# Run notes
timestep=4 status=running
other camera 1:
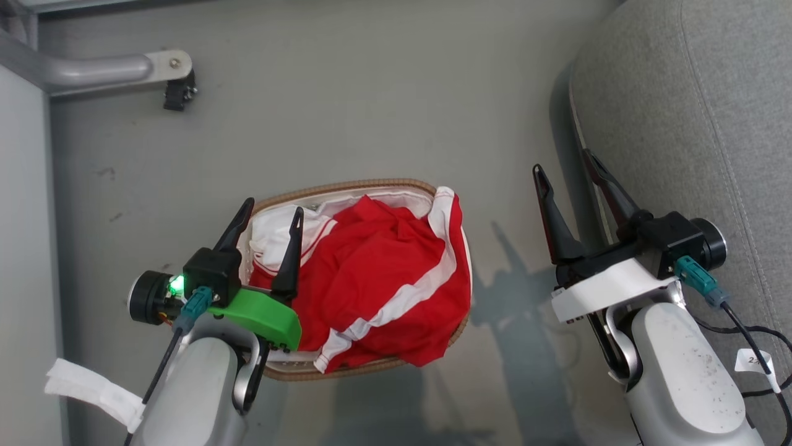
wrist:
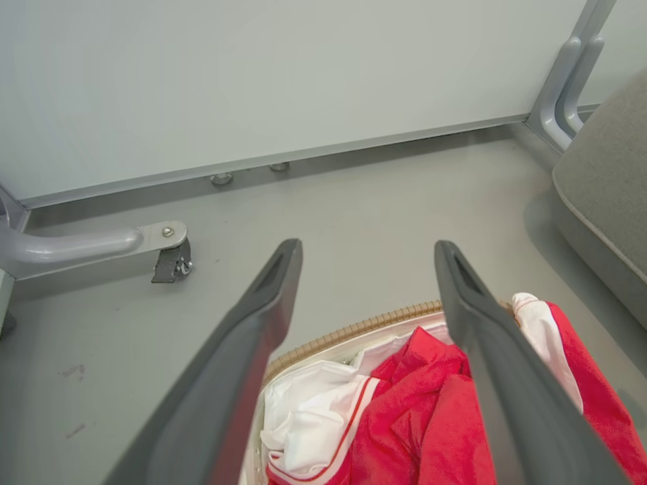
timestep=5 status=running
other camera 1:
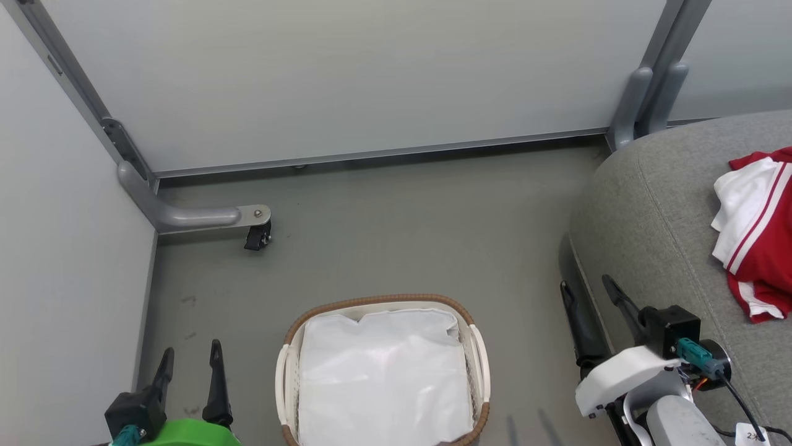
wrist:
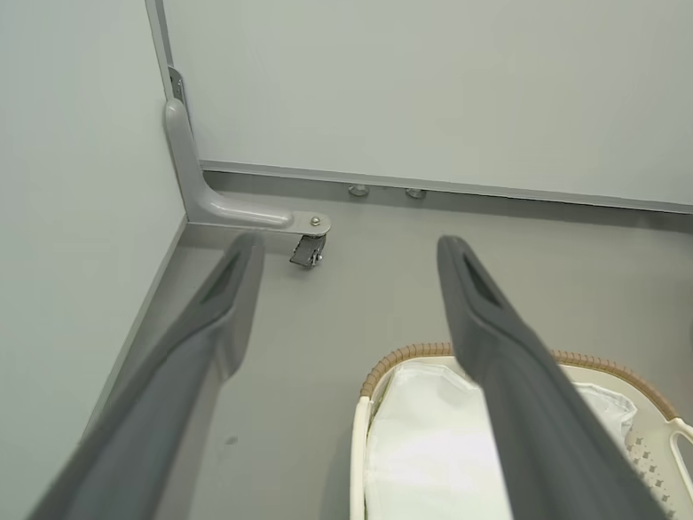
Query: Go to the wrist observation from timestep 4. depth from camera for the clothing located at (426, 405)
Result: 277 mm
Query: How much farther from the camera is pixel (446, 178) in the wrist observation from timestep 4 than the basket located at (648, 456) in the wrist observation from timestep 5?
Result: 224 mm
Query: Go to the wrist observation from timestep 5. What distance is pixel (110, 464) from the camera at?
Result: 58 mm
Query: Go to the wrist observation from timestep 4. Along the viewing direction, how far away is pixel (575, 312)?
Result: 457 mm
